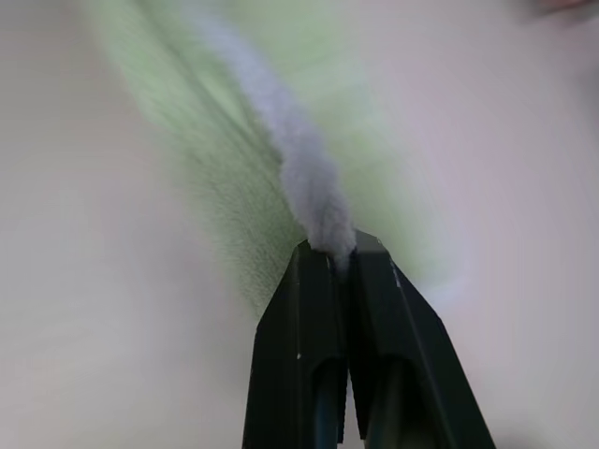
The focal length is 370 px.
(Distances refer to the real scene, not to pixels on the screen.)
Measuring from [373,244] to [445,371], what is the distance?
27 millimetres

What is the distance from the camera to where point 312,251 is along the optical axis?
0.245 ft

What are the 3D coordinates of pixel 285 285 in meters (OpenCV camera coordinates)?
(-0.002, 0.012, 0.070)

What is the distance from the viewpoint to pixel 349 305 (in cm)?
7.1

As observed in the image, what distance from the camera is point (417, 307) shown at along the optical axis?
67 mm

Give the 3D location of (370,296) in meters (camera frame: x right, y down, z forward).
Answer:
(0.013, 0.013, 0.066)

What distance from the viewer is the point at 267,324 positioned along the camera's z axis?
0.066 meters

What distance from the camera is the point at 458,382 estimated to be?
5.8cm

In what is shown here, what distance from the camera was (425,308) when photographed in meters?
0.067

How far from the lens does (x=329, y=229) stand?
7.8cm

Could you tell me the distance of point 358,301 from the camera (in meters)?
0.068

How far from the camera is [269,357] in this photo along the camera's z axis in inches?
2.43

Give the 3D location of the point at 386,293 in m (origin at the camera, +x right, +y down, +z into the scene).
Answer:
(0.016, 0.012, 0.067)
